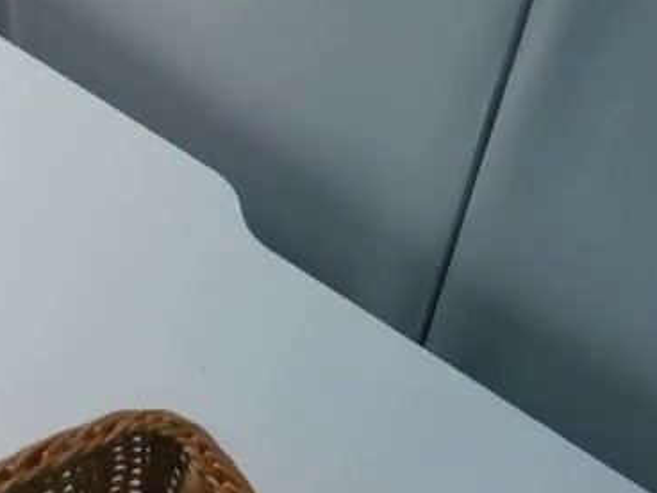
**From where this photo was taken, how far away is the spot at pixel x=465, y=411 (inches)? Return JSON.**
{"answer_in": 24.2}

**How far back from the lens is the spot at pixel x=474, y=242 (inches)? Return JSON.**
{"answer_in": 26.7}

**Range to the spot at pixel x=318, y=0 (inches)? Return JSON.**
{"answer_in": 25.7}

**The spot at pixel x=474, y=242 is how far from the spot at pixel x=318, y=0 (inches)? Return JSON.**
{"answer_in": 6.8}

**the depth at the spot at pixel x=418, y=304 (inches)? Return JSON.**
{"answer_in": 29.1}

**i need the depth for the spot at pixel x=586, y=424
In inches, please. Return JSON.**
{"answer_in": 27.4}

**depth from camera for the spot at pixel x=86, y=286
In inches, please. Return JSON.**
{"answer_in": 25.1}

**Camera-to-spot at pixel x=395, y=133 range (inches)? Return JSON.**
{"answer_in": 26.4}

